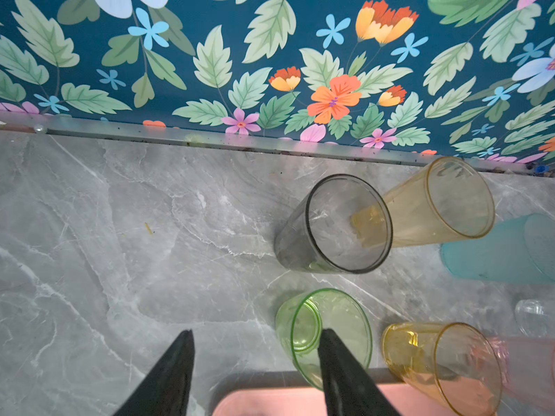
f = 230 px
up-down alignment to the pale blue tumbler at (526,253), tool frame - down by 8 cm
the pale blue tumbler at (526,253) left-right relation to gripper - right
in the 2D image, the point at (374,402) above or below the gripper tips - below
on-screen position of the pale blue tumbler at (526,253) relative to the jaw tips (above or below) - above
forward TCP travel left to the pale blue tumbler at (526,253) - 16 cm
